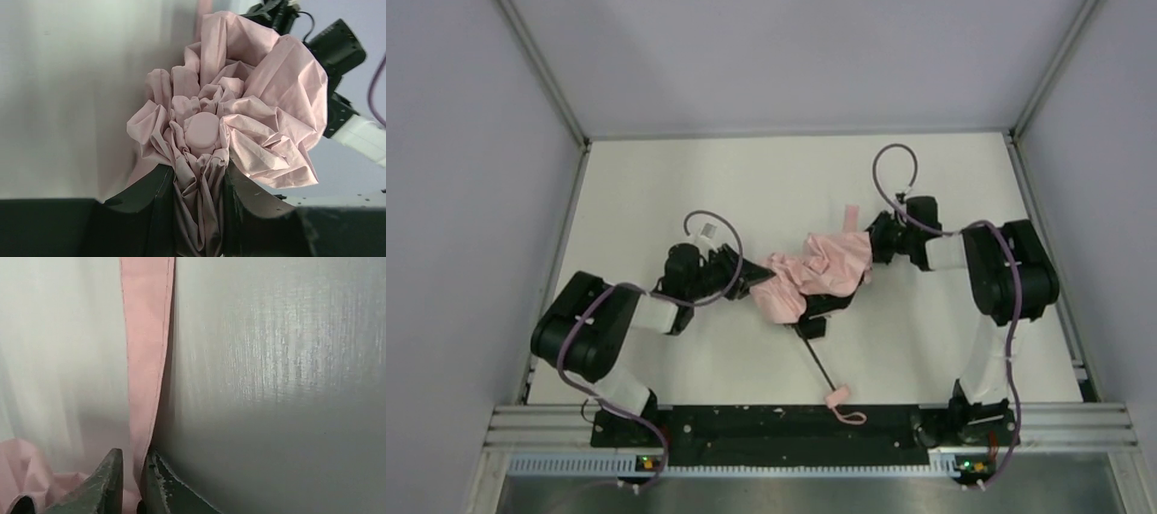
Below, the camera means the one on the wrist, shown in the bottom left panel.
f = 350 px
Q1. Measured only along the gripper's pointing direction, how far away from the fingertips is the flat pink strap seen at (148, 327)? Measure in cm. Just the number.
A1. 2.2

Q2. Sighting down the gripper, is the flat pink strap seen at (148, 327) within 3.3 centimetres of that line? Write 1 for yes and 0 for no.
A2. 0

